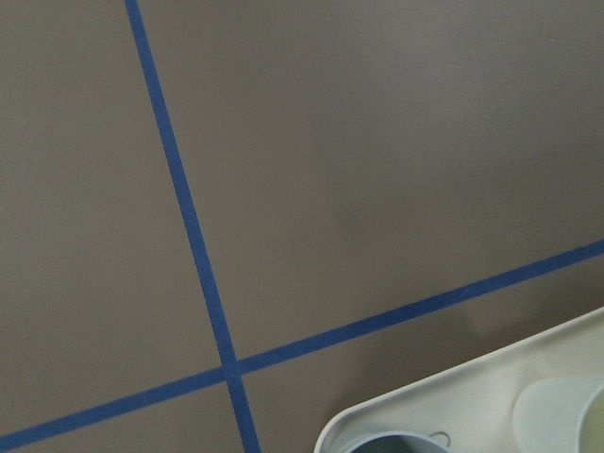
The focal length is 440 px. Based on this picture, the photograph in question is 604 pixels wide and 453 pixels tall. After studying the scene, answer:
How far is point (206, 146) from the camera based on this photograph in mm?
330

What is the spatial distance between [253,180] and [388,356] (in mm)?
156

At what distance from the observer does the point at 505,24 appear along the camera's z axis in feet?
1.201

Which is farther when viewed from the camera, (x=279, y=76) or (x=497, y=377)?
(x=279, y=76)

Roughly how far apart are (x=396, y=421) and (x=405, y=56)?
275 mm

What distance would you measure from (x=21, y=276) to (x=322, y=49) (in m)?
0.280

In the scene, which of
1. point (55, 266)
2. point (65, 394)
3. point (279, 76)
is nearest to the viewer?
point (65, 394)

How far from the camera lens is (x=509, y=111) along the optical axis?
1.132ft

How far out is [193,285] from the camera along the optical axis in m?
0.303

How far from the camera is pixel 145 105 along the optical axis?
1.105 feet

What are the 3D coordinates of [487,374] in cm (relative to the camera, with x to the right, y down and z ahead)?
(12.3, 9.7, 29.2)

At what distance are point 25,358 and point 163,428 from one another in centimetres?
10.3

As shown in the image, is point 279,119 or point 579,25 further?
point 579,25

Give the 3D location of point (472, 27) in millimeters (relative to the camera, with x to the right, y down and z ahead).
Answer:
(141, -167, 364)

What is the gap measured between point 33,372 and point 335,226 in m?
0.223

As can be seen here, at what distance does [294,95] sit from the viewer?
13.50 inches

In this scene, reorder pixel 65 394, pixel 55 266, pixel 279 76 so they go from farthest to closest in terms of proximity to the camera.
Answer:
pixel 279 76
pixel 55 266
pixel 65 394

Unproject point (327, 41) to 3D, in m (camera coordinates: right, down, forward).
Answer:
(0.020, -0.153, 0.357)

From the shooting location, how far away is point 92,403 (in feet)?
0.926

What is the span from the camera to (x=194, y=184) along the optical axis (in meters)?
0.322

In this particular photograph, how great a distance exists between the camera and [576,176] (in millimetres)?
333

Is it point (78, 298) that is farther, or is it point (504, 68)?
point (504, 68)

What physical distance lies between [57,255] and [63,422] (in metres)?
0.110
